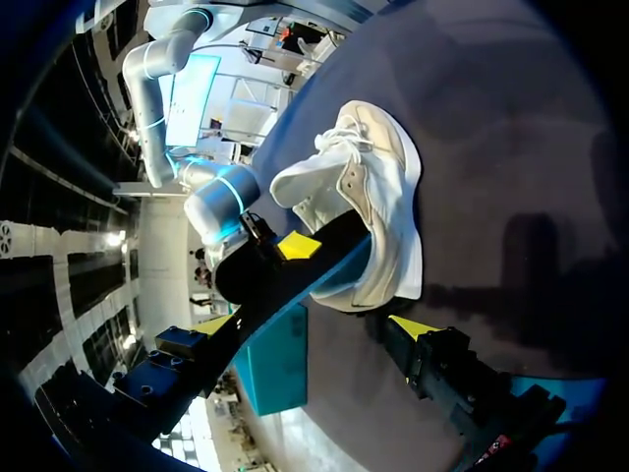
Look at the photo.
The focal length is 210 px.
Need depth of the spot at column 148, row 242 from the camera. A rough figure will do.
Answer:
5.74 m
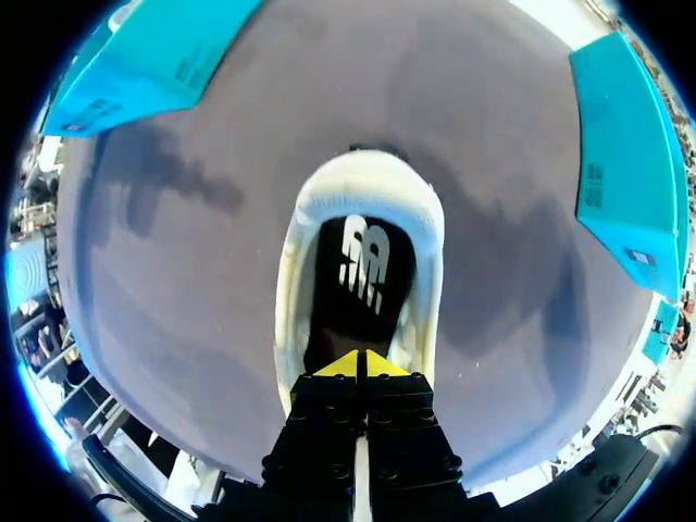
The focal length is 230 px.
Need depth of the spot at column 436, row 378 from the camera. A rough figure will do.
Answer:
0.21 m
